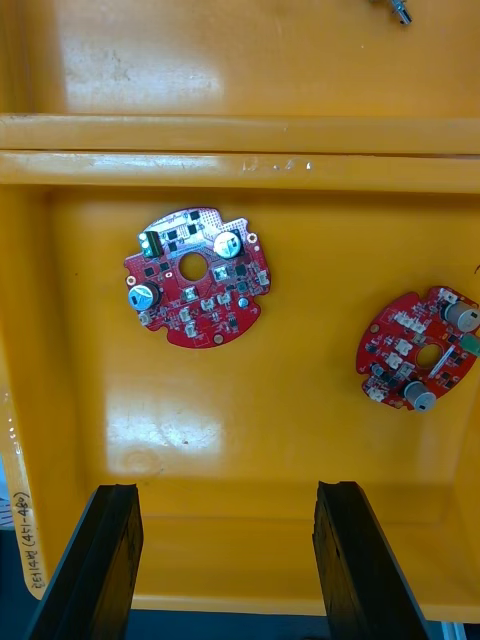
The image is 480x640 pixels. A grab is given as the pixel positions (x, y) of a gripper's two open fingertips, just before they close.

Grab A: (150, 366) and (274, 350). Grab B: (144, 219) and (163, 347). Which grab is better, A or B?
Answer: B

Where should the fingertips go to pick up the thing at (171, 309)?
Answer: [[141, 329], [267, 310]]

